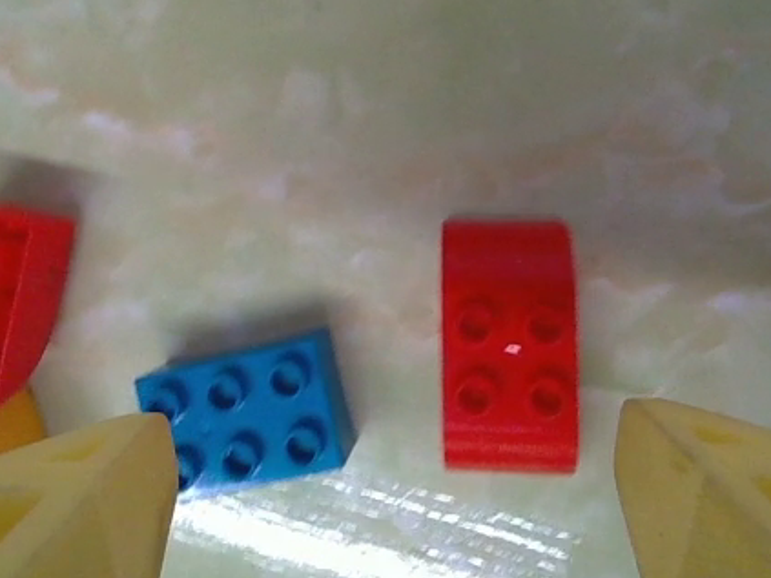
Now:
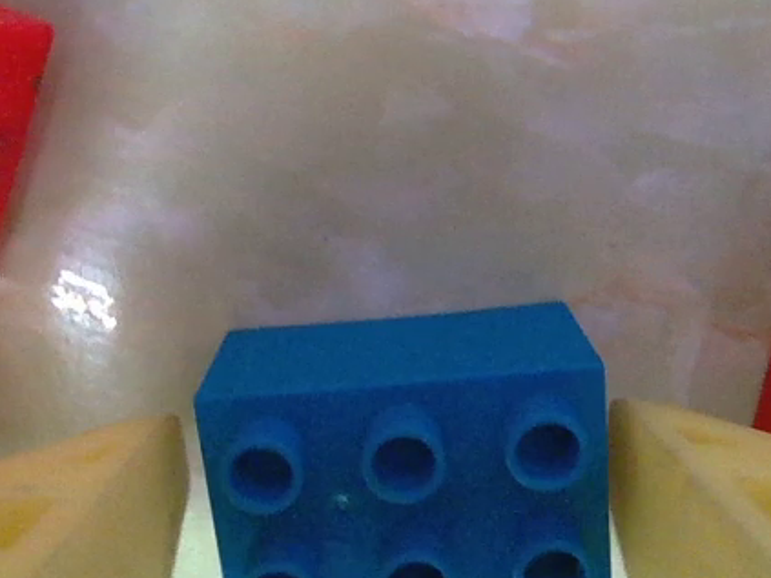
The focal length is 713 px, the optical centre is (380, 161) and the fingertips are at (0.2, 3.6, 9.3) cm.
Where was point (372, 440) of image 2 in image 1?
[207, 386]
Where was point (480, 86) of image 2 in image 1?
[267, 223]
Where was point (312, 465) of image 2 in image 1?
[184, 404]
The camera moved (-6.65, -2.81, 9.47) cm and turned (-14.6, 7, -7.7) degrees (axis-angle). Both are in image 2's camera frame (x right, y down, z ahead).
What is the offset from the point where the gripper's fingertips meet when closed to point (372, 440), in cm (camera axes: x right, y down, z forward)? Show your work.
Same point in image 1: (207, 386)
Lens distortion: small
Corrected for the turn = (207, 386) rotated by (14.6, -7, 7.7) degrees = (104, 172)
Disparity in x = 104 - 372 = -268 px
Pixels from centre = 104 - 380 = -276 px
Depth = (focal length × move right - pixels from centre × move ahead) / disparity = (713 × (-6.65) - (-276) × 9.47) / (-268) = (-4741.45 - (-2613.72)) / (-268) = -2127.73 / (-268) = 7.9 cm
Right of the camera = (x - centre x) × depth / focal length = (372 - 380) × 7.9 / 713 = -0.1 cm
Down from the camera = (y - centre y) × depth / focal length = (440 - 161) × 7.9 / 713 = 3.1 cm
From the fingertips = (right, down, depth) - fingertips = (-0.1, 3.1, 7.9) - (0.2, 3.6, 9.3) = (-0.3, -0.5, -1.4) cm
Between the fingers? maybe
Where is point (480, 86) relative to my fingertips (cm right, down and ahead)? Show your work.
Same point in image 1: (267, 223)
Lens distortion: small
Corrected for the turn = (267, 223) rotated by (14.6, -7, 7.7) degrees = (178, 17)
Disparity in x = 178 - 480 = -302 px
Pixels from centre = 178 - 380 = -202 px
Depth = (focal length × move right - pixels from centre × move ahead) / disparity = (713 × (-6.65) - (-202) × 9.47) / (-302) = (-4741.45 - (-1912.94)) / (-302) = -2828.51 / (-302) = 9.4 cm
Right of the camera = (x - centre x) × depth / focal length = (480 - 380) × 9.4 / 713 = 1.3 cm
Down from the camera = (y - centre y) × depth / focal length = (86 - 161) × 9.4 / 713 = -1.0 cm
From the fingertips = (right, down, depth) - fingertips = (1.3, -1.0, 9.4) - (0.2, 3.6, 9.3) = (1.1, -4.6, 0.1) cm
Between the fingers? no
